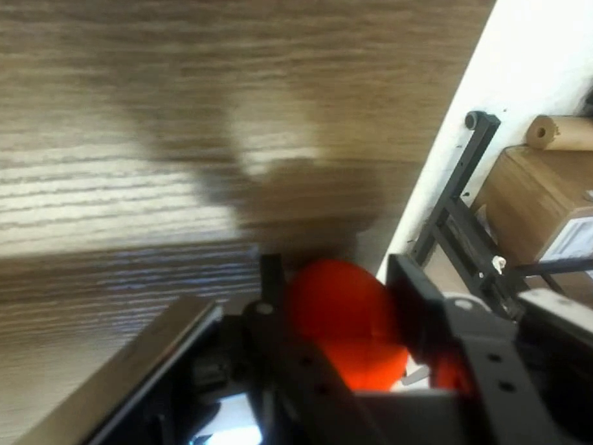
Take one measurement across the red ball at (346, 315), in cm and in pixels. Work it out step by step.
Actual size ≈ 4.8 cm
Endpoints: (302, 268), (402, 376)
Size in pixels = √((402 − 302)² + (376 − 268)²) = 147 px
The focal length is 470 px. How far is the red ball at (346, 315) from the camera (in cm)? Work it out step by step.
Depth = focal length × actual size / size in pixels = 470 × 4.8 / 147 = 15.3 cm
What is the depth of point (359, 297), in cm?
15.4
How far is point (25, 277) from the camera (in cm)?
15.4
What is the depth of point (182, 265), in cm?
16.6
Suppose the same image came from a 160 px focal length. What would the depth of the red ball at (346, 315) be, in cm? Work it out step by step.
Depth = focal length × actual size / size in pixels = 160 × 4.8 / 147 = 5.2 cm
